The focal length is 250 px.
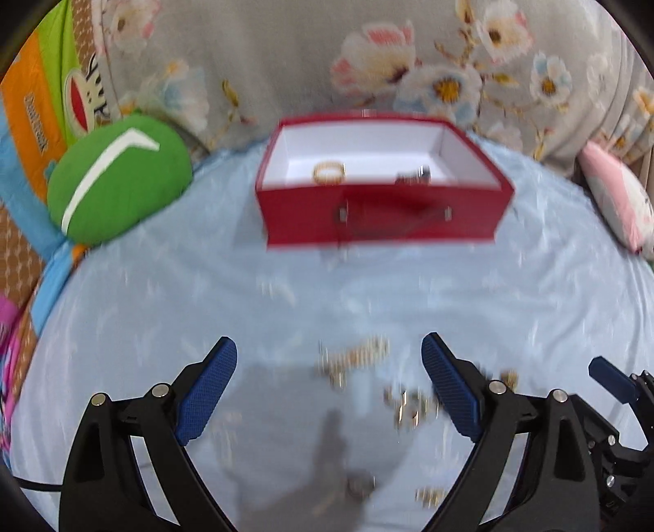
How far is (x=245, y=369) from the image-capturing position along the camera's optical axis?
205mm

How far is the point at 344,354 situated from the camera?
21.3 centimetres

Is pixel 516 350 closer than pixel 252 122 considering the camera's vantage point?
Yes

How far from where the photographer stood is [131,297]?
0.264 m

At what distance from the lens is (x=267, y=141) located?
512 millimetres

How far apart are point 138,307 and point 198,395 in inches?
10.50

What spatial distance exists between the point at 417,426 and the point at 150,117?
744mm

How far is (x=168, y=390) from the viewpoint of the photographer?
0.065 meters

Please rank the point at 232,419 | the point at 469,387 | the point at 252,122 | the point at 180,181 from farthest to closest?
the point at 252,122 > the point at 180,181 > the point at 232,419 > the point at 469,387

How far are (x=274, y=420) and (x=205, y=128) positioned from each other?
1.923 ft

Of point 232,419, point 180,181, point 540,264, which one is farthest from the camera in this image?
point 180,181

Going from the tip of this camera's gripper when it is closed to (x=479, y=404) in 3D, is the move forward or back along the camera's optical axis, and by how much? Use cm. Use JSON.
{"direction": "back", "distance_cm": 7.0}

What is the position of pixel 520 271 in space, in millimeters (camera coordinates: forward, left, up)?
(268, -263, -7)

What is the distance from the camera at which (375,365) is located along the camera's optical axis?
0.669 feet

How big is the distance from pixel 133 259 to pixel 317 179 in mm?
341

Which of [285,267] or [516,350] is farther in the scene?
[285,267]

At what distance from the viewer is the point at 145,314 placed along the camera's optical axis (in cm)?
24.6

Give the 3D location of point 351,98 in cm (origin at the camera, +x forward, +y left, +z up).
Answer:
(45.6, -5.3, 36.2)

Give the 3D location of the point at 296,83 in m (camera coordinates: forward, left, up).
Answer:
(0.424, 0.064, 0.380)

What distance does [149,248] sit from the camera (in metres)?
0.334

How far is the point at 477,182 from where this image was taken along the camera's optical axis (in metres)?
0.337

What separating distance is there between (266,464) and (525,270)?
373mm

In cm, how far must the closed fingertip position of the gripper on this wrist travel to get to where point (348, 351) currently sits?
9.6

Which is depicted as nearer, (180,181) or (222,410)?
(222,410)

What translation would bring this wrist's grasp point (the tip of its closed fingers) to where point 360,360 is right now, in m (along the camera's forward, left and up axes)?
(0.077, -0.029, -0.048)

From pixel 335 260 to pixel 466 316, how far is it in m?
0.164

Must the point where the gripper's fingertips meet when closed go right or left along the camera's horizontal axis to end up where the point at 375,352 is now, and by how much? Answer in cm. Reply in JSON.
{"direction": "right", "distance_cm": 4.4}
